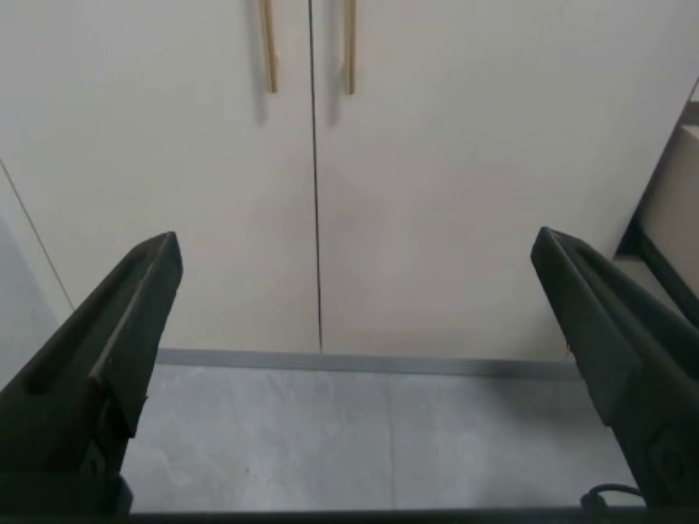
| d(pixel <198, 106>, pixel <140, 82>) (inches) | 2.6 |
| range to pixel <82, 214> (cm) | 62.5 |
